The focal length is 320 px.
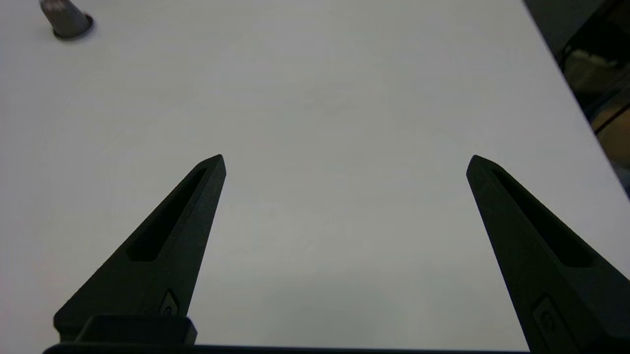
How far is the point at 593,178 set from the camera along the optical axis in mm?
234

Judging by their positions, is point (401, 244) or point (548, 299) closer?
point (548, 299)

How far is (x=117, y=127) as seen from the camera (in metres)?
0.24

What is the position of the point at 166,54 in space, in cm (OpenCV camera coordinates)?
(-13.1, -10.9, 27.7)

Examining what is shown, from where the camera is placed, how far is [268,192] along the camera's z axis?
22.1cm

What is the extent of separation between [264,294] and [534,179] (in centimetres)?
20.8

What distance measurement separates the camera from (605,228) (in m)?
0.22

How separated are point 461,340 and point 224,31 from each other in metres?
0.31

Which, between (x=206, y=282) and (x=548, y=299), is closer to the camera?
(x=548, y=299)

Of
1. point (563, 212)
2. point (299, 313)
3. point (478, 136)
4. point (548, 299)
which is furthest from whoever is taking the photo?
point (478, 136)

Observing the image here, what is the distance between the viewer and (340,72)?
276 mm

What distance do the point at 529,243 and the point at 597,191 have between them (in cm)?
20.4

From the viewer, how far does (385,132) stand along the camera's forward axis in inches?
9.76

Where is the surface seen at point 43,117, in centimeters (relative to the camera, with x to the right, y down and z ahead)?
(-21.0, -4.8, 24.3)

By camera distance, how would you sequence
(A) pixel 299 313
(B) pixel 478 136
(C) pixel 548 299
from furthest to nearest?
(B) pixel 478 136 > (A) pixel 299 313 > (C) pixel 548 299

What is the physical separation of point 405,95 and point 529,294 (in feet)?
0.68

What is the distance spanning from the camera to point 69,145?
232 millimetres

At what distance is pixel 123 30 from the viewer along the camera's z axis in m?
0.29

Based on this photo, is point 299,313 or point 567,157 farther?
point 567,157

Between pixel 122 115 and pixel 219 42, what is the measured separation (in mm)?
106

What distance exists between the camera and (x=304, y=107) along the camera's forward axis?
256 mm

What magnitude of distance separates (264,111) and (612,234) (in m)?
0.26

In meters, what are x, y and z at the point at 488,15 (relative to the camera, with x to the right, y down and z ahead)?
(0.175, -0.166, 0.318)
